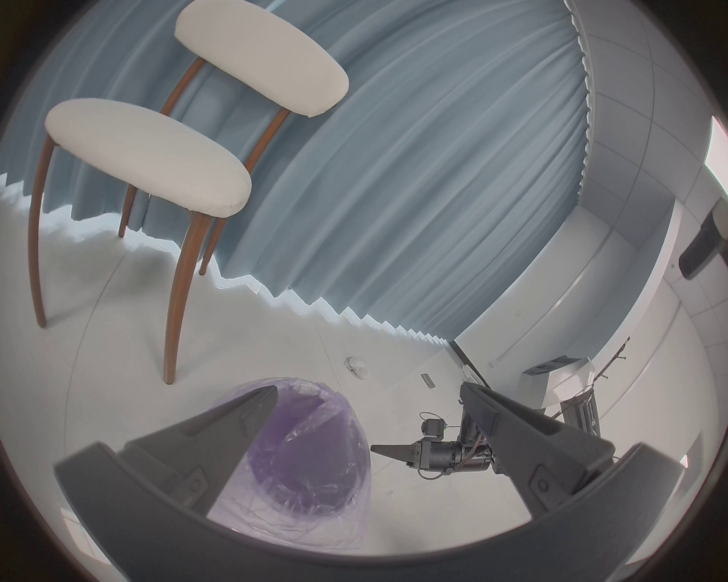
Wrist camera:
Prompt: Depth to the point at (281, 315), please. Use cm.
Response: 78.5 centimeters.

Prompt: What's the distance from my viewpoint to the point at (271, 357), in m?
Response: 0.596 meters.

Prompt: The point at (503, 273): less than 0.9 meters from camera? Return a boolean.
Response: False

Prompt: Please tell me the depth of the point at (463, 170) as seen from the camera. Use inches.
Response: 30.3 inches.

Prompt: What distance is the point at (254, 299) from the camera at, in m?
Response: 0.728 meters.

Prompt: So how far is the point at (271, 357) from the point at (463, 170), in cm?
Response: 111.4 centimeters.

